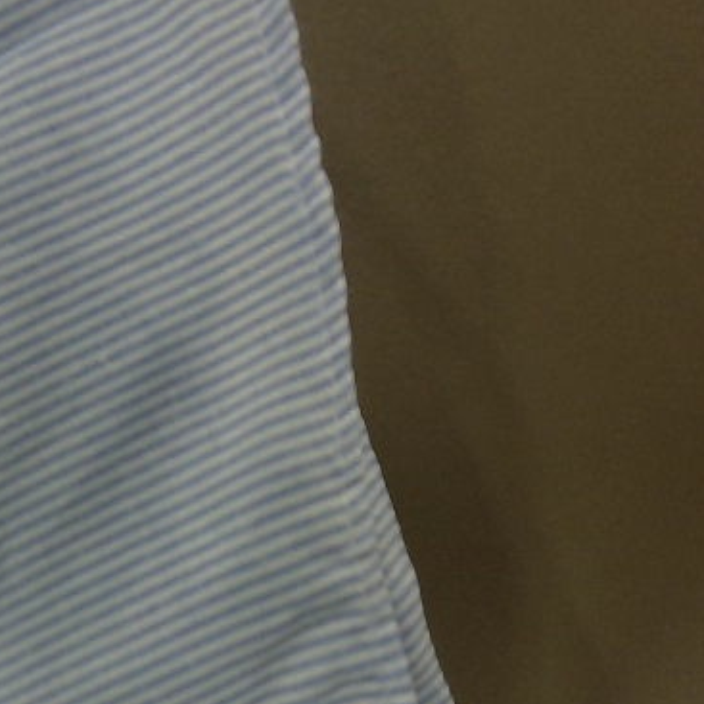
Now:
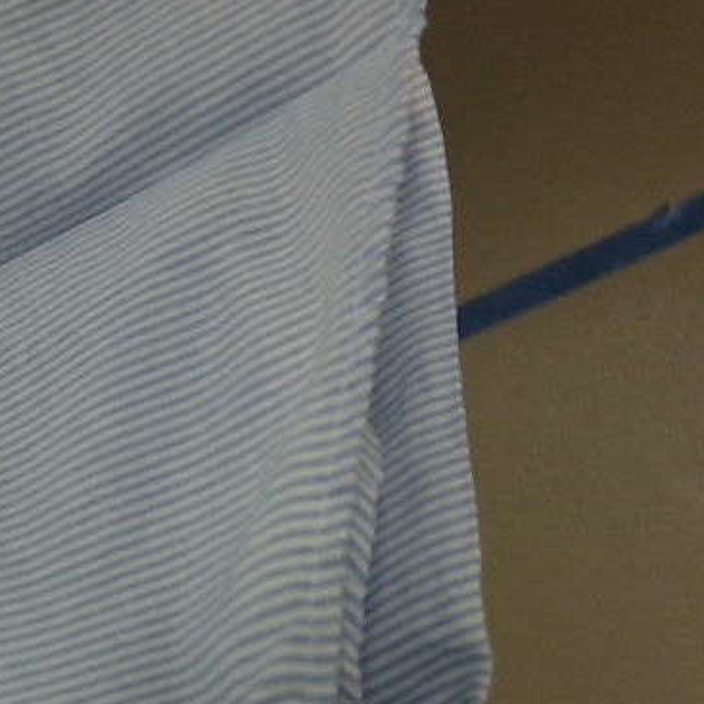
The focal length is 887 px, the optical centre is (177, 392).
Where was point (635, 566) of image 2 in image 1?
out of view
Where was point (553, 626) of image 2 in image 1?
out of view
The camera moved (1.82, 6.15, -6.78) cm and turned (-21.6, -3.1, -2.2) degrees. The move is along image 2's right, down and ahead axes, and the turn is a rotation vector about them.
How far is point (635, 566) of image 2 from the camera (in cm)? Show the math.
In image 1: out of view, so can't triangulate
Depth by eye: about 26.8 cm
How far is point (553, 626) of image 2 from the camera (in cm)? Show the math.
In image 1: out of view, so can't triangulate
Depth by eye: about 27.7 cm
